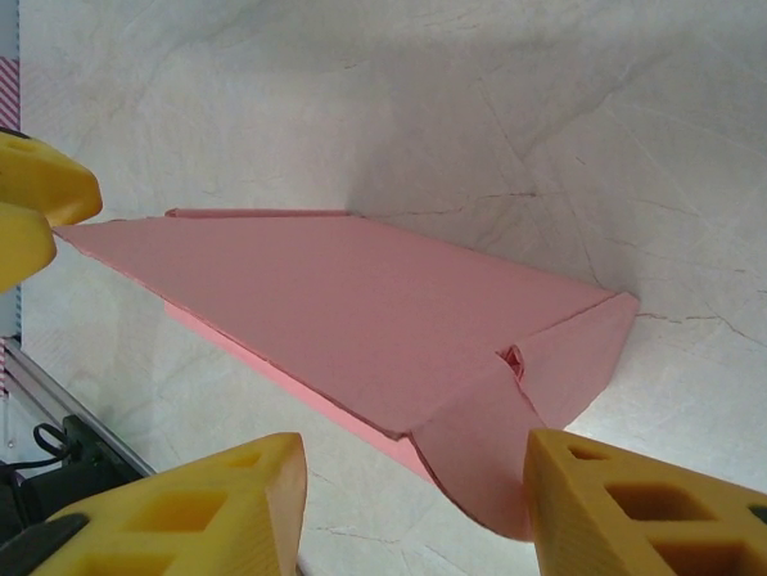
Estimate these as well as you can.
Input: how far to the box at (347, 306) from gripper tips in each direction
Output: Left: 0.017 m / up: 0.004 m / forward: 0.049 m.
